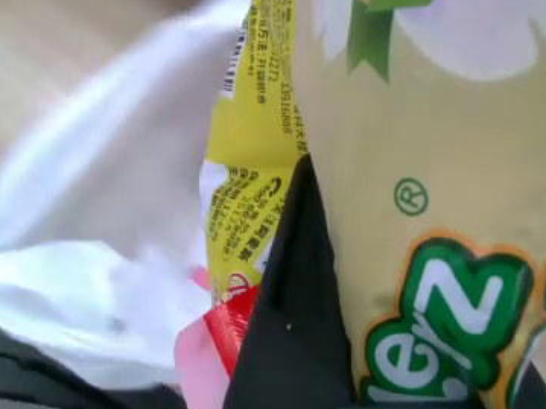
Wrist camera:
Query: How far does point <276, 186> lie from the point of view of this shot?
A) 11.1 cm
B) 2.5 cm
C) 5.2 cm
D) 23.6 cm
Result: A
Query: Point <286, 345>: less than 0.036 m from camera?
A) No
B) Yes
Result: A
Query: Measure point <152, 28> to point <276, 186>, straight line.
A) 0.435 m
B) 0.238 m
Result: A
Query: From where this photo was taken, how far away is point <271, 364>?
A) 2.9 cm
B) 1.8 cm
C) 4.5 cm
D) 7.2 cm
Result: D
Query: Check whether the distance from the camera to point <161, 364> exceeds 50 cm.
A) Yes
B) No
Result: B
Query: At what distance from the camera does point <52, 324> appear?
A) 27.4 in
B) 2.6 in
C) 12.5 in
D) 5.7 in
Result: C
